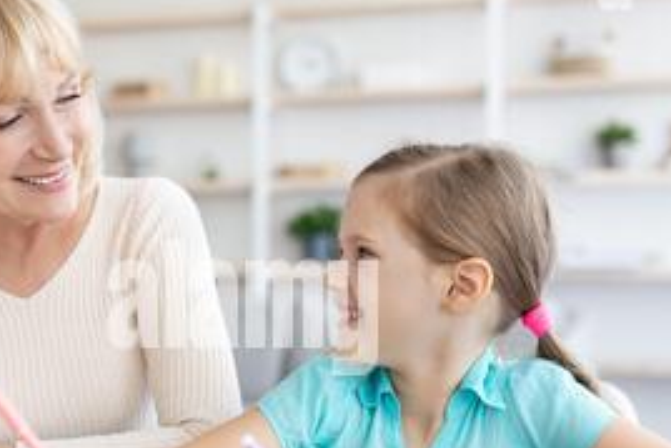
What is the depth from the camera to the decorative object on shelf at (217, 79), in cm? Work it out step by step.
Edges: (191, 79), (242, 79)
Actual size across the view: about 23.1 cm
Size in pixels = 242 - 191 = 51 px
Focal length: about 1030 px
Distance from the camera = focal length * actual size / size in pixels = 1030 * 23.1 / 51 = 466.5 cm
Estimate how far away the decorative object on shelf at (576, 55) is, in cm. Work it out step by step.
Edges: (547, 55), (613, 55)
Actual size across the view: about 27.7 cm
Size in pixels = 613 - 547 = 66 px
Distance from the camera = focal length * actual size / size in pixels = 1030 * 27.7 / 66 = 432.3 cm
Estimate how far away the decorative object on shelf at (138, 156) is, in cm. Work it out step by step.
Edges: (134, 132), (134, 177)
Actual size across the view: about 21.3 cm
Size in pixels = 177 - 132 = 45 px
Distance from the camera = focal length * actual size / size in pixels = 1030 * 21.3 / 45 = 487.5 cm
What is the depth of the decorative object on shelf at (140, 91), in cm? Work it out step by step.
Edges: (109, 90), (166, 90)
Actual size across the view: about 26.5 cm
Size in pixels = 166 - 109 = 57 px
Distance from the camera = focal length * actual size / size in pixels = 1030 * 26.5 / 57 = 478.9 cm
